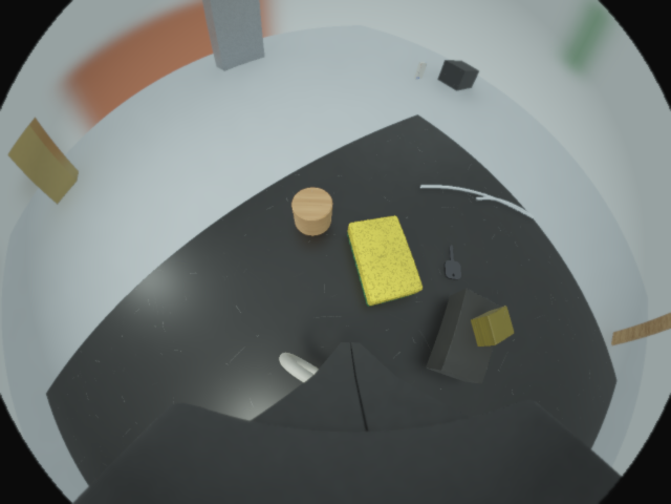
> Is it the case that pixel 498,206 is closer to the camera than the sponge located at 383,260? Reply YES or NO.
NO
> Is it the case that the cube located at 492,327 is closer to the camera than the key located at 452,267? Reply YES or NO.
YES
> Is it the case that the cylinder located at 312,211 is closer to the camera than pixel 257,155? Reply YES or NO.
YES
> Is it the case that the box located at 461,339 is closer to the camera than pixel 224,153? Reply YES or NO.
YES
